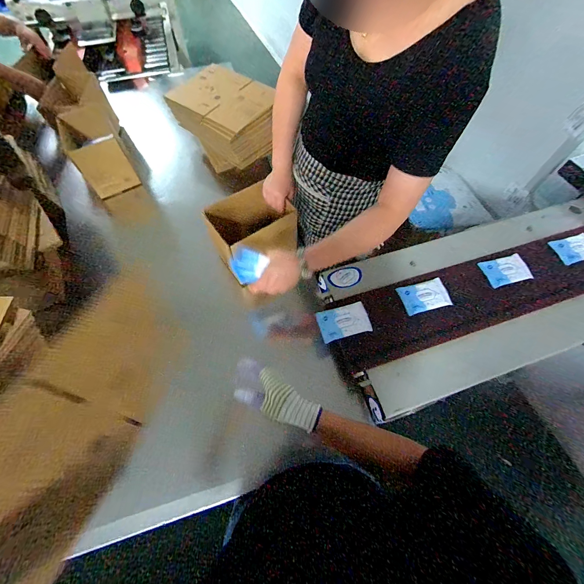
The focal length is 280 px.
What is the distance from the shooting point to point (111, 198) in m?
1.232

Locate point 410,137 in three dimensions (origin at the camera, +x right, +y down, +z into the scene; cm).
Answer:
(27.2, -35.5, 64.6)

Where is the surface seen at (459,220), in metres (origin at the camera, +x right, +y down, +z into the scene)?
(1.012, -0.432, 1.702)

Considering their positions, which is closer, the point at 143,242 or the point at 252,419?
the point at 252,419

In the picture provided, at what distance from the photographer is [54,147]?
1419 mm

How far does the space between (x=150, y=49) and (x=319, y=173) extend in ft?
7.323

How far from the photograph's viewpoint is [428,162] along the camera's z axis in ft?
2.052

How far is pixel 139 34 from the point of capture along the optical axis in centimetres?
193.7

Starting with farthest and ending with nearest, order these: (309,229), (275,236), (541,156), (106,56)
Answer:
(106,56)
(541,156)
(309,229)
(275,236)

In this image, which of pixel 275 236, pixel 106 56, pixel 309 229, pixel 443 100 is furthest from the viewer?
pixel 106 56

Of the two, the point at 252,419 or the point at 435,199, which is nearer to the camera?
the point at 252,419

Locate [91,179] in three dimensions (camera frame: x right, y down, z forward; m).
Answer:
(-0.840, -0.472, 1.177)

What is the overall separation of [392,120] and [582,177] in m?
1.442

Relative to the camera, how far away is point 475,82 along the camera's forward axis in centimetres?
52.9

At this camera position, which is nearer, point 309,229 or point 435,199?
point 309,229

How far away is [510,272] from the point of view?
1.062 metres

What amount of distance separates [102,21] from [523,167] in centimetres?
276.2

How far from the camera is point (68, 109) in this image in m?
1.141

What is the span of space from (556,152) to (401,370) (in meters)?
1.604

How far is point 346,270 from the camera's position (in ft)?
2.954

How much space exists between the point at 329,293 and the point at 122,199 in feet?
3.346

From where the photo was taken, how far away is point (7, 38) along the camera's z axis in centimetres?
152.9

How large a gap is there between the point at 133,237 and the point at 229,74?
830mm
